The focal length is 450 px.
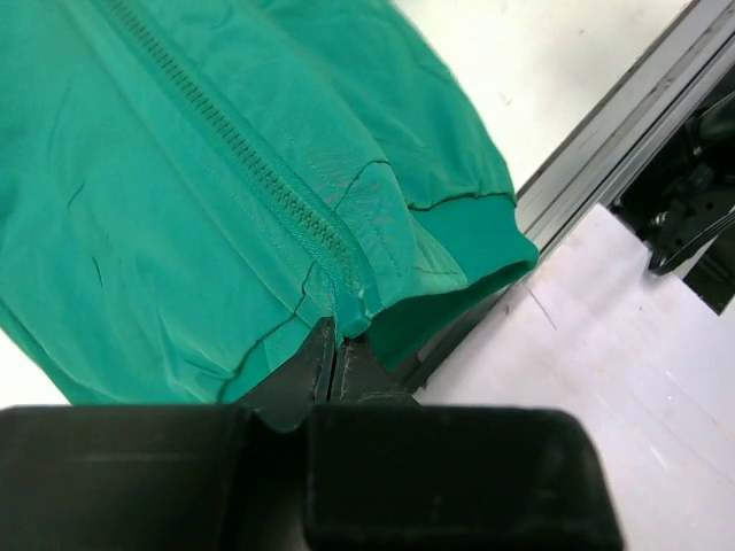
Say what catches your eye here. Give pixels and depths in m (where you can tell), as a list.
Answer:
- zipper (240, 162): 0.217 m
- ribbed hem (459, 231)

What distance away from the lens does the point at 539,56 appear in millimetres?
360

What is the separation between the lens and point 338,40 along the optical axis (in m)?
0.29

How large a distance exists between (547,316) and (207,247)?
9.43 inches

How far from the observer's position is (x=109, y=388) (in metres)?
0.27

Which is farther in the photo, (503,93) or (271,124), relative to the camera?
(503,93)

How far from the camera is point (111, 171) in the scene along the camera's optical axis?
27.1cm

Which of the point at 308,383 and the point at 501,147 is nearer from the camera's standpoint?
the point at 308,383

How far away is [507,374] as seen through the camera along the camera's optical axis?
0.32 metres

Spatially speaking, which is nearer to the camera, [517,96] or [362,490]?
[362,490]

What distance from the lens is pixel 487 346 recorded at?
0.32 meters

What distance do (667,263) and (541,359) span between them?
0.12 meters

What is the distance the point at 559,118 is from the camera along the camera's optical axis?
35.4 centimetres

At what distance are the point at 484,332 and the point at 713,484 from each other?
7.73 inches

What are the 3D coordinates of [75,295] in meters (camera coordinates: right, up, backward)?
(-0.175, -0.010, -0.275)

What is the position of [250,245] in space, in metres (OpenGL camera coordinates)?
(-0.054, 0.017, -0.227)

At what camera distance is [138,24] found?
244 millimetres

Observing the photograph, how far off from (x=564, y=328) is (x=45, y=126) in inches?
14.81
